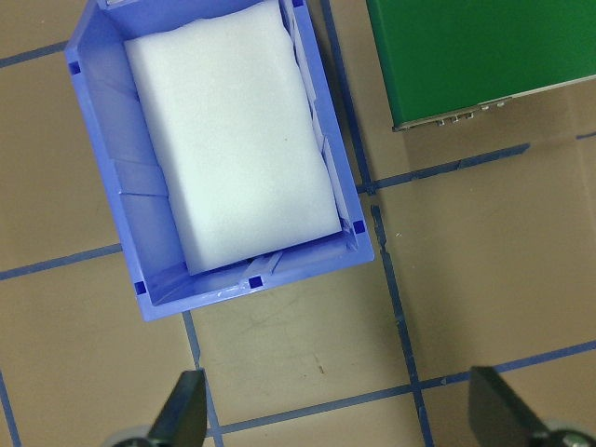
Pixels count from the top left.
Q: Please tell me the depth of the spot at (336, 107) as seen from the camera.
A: The spot at (336, 107) sits about 47.9 cm away.
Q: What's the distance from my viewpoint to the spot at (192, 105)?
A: About 45.0 cm from the camera.
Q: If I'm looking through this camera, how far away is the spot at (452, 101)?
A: Looks like 40.3 cm.
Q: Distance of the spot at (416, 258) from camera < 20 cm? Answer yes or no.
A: No
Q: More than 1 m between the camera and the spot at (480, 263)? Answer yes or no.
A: No
